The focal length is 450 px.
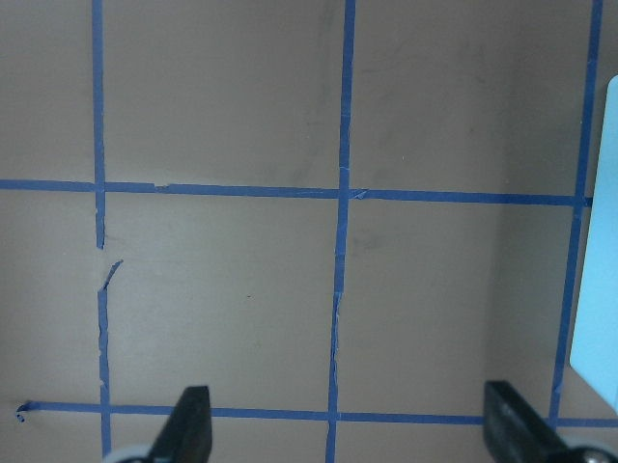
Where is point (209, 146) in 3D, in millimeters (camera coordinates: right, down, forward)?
(-102, -85, 448)

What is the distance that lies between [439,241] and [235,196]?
0.214 m

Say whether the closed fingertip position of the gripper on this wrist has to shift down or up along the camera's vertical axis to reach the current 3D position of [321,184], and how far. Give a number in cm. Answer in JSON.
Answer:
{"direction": "up", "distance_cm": 10.5}

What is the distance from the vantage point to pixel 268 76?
0.439m

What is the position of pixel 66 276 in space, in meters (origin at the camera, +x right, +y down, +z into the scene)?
(-0.256, 0.047, 0.469)

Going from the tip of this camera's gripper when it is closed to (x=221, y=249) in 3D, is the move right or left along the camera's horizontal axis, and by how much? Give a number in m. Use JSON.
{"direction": "left", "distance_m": 0.104}

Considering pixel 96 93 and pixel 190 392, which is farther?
pixel 96 93

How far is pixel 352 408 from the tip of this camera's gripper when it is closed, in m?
0.353

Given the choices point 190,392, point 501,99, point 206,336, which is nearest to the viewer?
point 190,392

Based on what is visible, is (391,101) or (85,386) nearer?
(391,101)

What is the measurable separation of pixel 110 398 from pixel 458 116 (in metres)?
0.470

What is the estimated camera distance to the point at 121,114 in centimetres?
44.6

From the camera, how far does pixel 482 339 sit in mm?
473

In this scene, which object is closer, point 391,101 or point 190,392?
point 190,392

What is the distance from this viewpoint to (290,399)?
1.589ft

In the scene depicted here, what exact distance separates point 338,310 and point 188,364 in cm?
17.0

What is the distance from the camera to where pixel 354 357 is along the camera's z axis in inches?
18.78

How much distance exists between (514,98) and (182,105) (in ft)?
1.067

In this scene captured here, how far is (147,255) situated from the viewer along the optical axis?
46.4 cm

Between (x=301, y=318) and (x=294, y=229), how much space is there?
0.095m

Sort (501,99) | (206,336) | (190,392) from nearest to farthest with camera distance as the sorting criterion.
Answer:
(190,392) < (501,99) < (206,336)

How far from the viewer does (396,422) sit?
19.16 inches

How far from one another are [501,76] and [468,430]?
371mm

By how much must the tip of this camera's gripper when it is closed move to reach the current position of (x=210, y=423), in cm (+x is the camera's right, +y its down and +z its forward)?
(-4.5, 0.5, -1.3)

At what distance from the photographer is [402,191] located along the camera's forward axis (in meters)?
0.453

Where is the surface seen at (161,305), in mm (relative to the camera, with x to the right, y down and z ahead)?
(-157, 78, 472)

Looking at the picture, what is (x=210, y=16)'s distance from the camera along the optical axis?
0.432 metres
